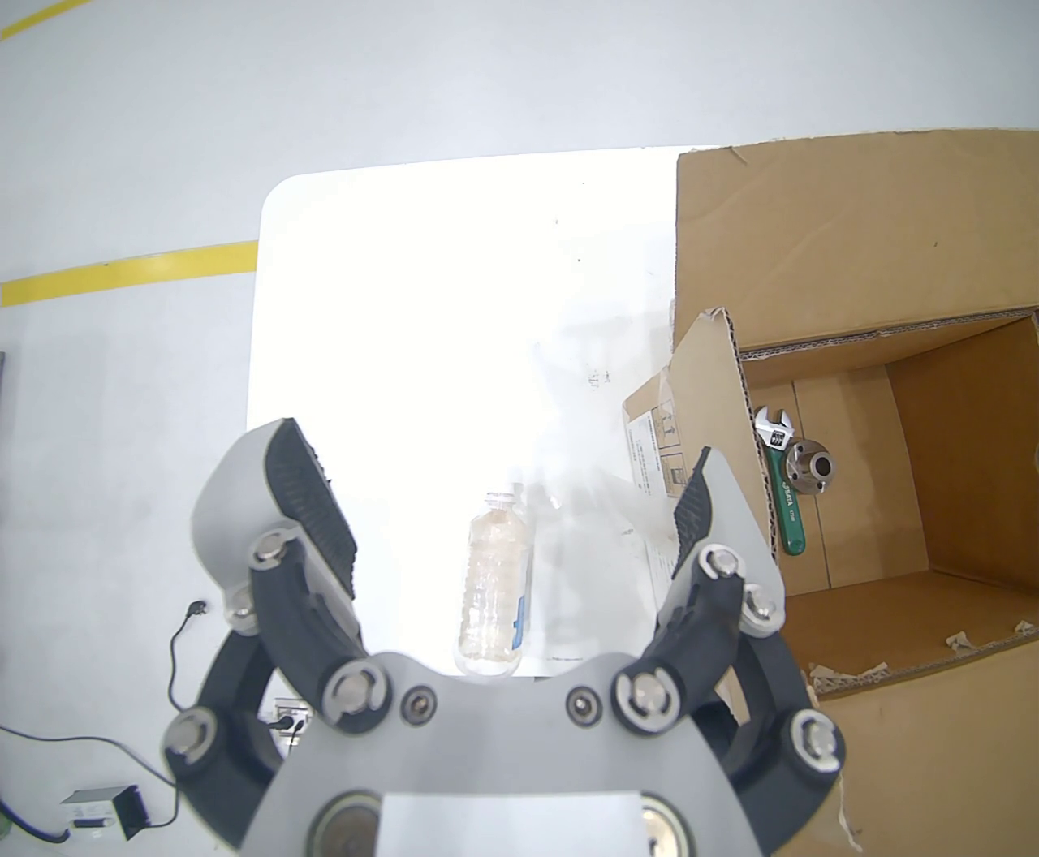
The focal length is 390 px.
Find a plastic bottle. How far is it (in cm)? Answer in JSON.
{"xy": [489, 650], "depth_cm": 37.1}
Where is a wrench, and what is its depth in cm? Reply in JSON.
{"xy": [773, 436], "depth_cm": 40.5}
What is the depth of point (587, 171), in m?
0.46
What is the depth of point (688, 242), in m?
0.23
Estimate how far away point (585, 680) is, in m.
0.06
